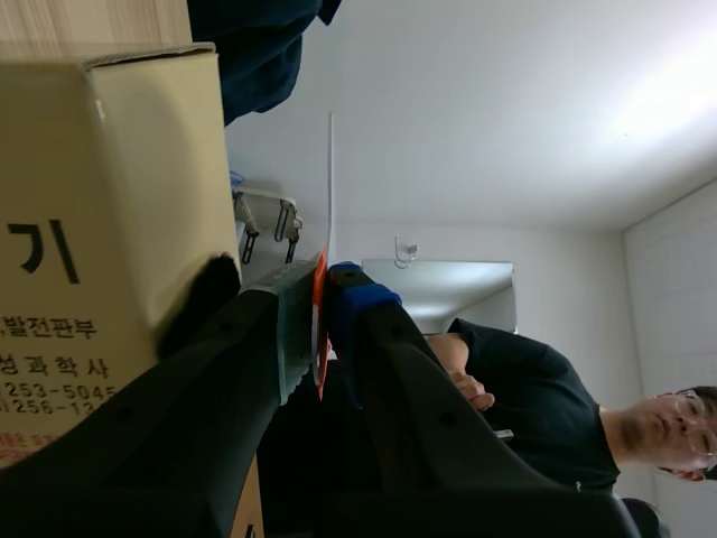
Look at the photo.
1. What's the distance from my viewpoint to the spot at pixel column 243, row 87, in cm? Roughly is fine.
Approx. 56 cm.
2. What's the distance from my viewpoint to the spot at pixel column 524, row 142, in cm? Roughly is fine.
Approx. 164 cm.
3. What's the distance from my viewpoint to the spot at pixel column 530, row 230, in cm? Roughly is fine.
Approx. 245 cm.
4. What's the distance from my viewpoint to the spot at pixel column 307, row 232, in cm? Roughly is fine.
Approx. 253 cm.
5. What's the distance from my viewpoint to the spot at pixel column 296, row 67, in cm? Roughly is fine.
Approx. 61 cm.
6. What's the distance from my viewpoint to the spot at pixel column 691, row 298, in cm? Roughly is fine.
Approx. 191 cm.
